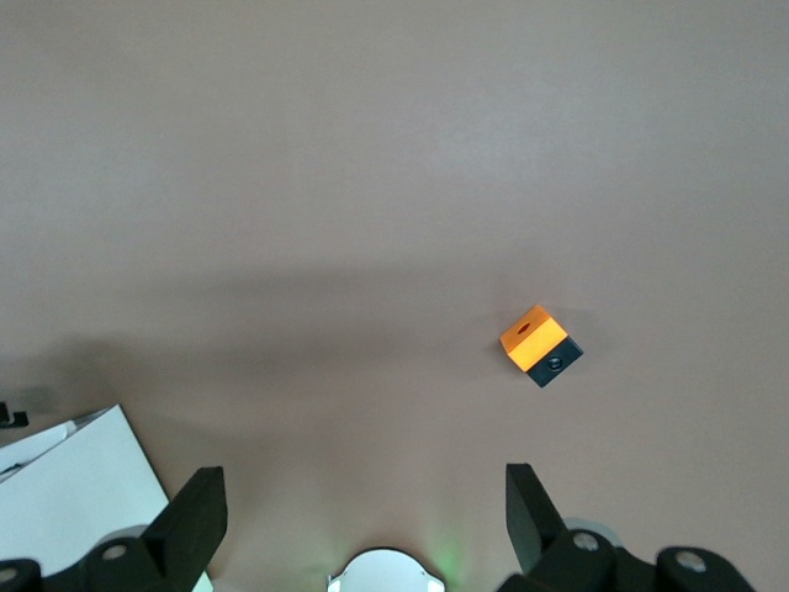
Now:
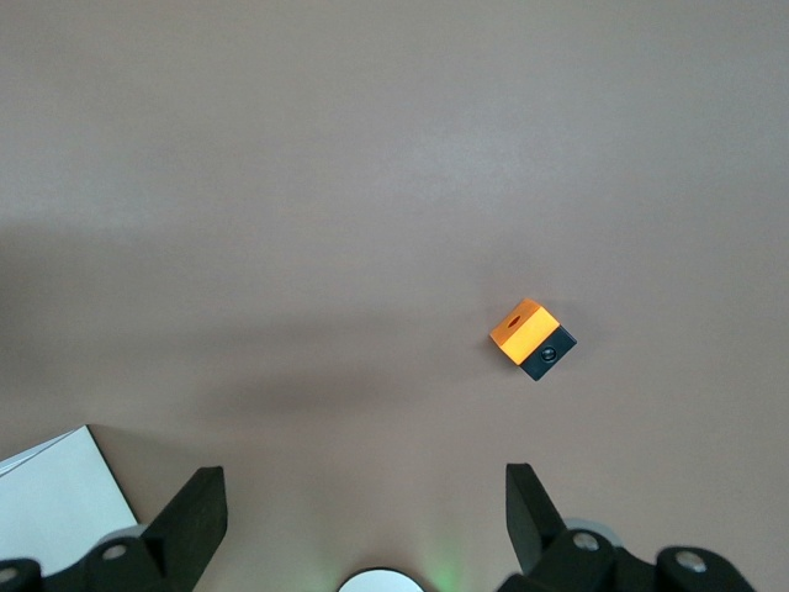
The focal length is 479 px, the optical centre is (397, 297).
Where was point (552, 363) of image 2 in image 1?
[558, 371]
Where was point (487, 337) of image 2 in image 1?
[497, 340]
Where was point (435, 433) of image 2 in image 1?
[443, 428]
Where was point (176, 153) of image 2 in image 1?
[202, 152]
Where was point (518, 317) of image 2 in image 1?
[528, 324]
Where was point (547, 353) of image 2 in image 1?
[554, 362]
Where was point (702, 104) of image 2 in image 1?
[729, 116]
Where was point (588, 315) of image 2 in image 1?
[598, 323]
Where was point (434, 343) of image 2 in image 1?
[445, 344]
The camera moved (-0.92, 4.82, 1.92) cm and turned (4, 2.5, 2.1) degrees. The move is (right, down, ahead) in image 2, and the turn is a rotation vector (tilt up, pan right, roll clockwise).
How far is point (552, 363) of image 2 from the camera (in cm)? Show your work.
Same point in image 1: (558, 371)
Lens distortion: small
Without the rotation = (558, 371) rotated by (-4, -2.5, -2.1) degrees = (540, 399)
Parallax in y = 399 - 363 = 36 px
Pixels from centre = 399 - 297 = 102 px
Depth = (focal length * move down - pixels from centre * move ahead) / parallax = (479 * 4.82 - 102 * 1.92) / 36 = (2308.78 - 195.84) / 36 = 2112.94 / 36 = 58.7 cm
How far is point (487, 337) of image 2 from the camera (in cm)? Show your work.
Same point in image 1: (497, 340)
Lens distortion: small
Without the rotation = (497, 340) rotated by (-4, -2.5, -2.1) degrees = (478, 370)
Parallax in y = 370 - 337 = 33 px
Pixels from centre = 370 - 297 = 73 px
Depth = (focal length * move down - pixels from centre * move ahead) / parallax = (479 * 4.82 - 73 * 1.92) / 33 = (2308.78 - 140.16) / 33 = 2168.62 / 33 = 65.7 cm
